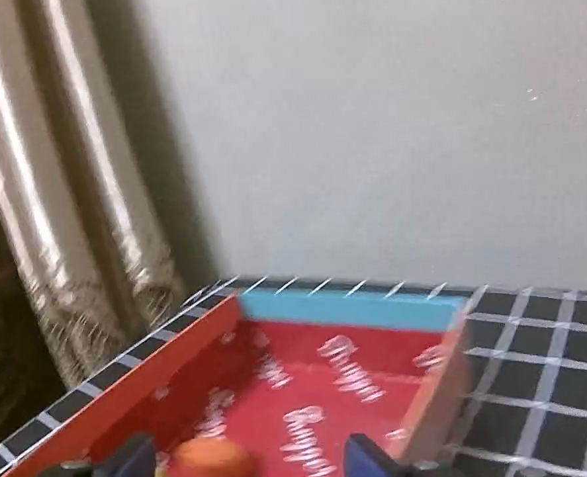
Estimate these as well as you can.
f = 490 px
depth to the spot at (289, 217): 0.560 meters
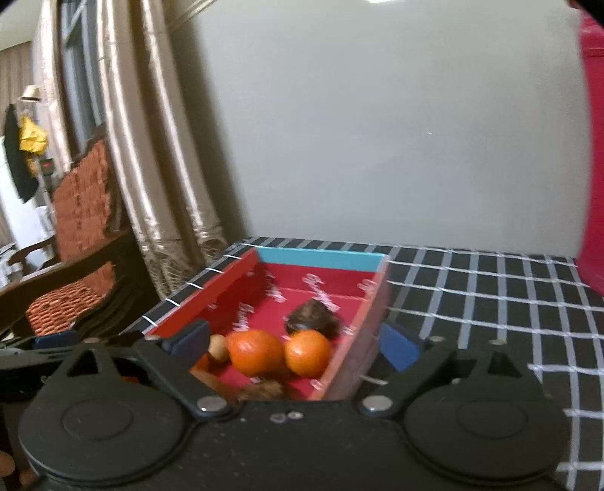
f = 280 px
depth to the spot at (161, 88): 0.460 meters
